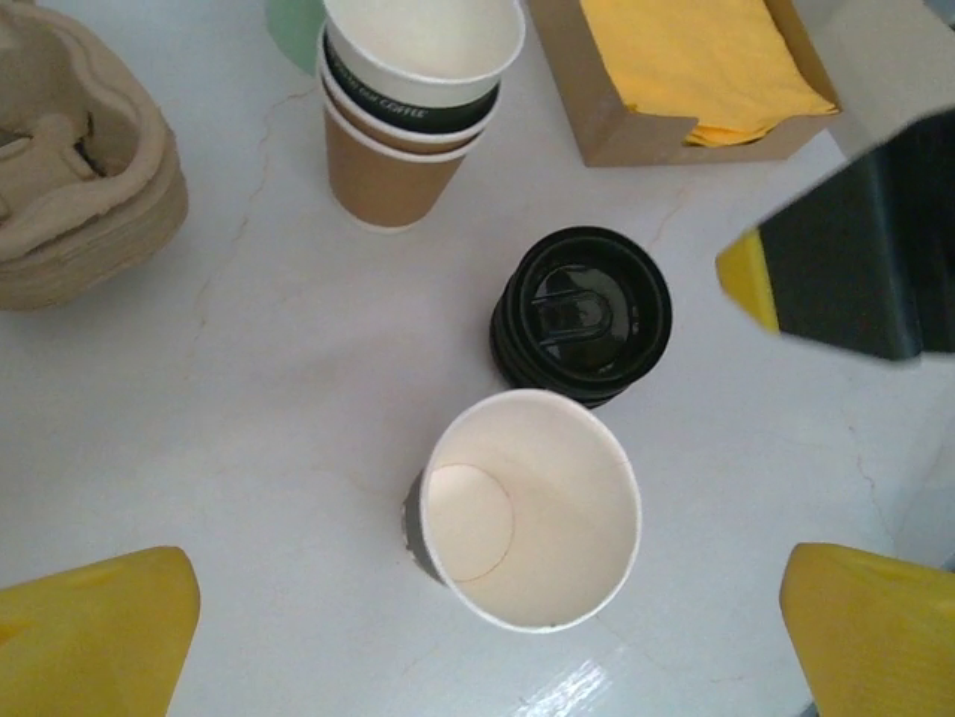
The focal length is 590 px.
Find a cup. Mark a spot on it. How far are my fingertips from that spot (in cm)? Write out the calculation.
Where the fingertips would meet: at (488, 576), depth ≈ 9.4 cm
Cup: at (426, 53), depth ≈ 24.7 cm
Forward = object depth - fingertip depth = 24.7 - 9.4 = 15.3 cm
Right of the fingertips ≈ -2.4 cm
Down from the fingertips ≈ -16.4 cm
Straight-line distance = √(forward² + right² + down²) = √(15.3² + (-2.4)² + (-16.4)²) = 22.6 cm
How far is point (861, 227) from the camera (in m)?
0.156
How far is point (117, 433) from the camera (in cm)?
27.8
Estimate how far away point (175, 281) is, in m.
0.309
